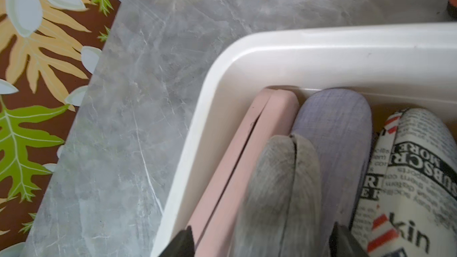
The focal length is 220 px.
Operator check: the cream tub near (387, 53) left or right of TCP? right
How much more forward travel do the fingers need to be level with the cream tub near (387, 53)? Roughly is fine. 6 cm
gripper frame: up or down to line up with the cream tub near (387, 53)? up
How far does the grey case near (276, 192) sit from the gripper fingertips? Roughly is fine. 2 cm
